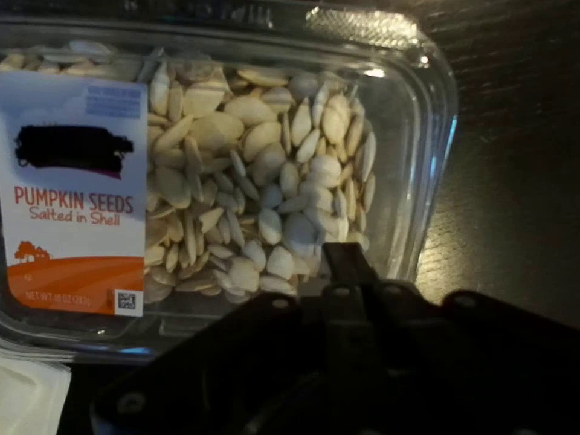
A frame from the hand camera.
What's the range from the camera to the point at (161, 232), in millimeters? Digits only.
173
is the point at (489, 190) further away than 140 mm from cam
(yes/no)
Yes.
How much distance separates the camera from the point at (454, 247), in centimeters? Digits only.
26
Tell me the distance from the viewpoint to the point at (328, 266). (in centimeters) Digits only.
15
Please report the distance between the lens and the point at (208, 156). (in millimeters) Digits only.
174
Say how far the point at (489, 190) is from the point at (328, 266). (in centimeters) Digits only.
14
